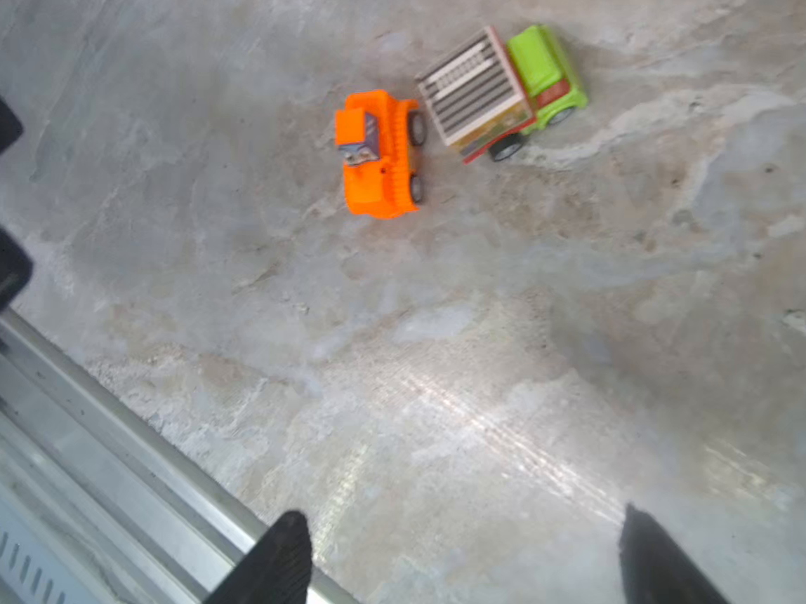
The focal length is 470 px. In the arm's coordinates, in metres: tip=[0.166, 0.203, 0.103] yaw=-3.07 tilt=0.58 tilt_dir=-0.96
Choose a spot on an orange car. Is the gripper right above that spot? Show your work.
Orange car: at (378, 153)
Going straight down, the gripper lands at: (537, 413)
Error right in the picture ≈ -0.054 m
Error up in the picture ≈ 0.092 m
Picture right, in the arm's axes = (cos(yaw), sin(yaw)) = (cos(-3.07), sin(-3.07)) = (-0.997, -0.072)
Picture up, in the arm's axes = (-sin(yaw), cos(yaw)) = (0.072, -0.997)
Move = error right · picture right + error up · picture up = -0.054 · (-0.997, -0.072) + 0.092 · (0.072, -0.997) = (0.060, -0.088) m
Goal = tip + move = (0.166, 0.203) + (0.060, -0.088) = (0.226, 0.115) m
Length of the move = √(0.060² + (-0.088)²) = 0.107 m
Lined up (within 0.02 m)? 0.107 ≥ 0.02, so no
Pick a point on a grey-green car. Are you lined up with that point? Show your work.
Grey-green car: at (501, 92)
Going straight down, the gripper lands at: (537, 413)
Error right in the picture ≈ -0.004 m
Error up in the picture ≈ 0.104 m
Picture right, in the arm's axes = (cos(yaw), sin(yaw)) = (cos(-3.07), sin(-3.07)) = (-0.997, -0.072)
Picture up, in the arm's axes = (-sin(yaw), cos(yaw)) = (0.072, -0.997)
Move = error right · picture right + error up · picture up = -0.004 · (-0.997, -0.072) + 0.104 · (0.072, -0.997) = (0.011, -0.103) m
Goal = tip + move = (0.166, 0.203) + (0.011, -0.103) = (0.177, 0.100) m
Length of the move = √(0.011² + (-0.103)²) = 0.104 m
Lined up (within 0.02 m)? 0.104 ≥ 0.02, so no
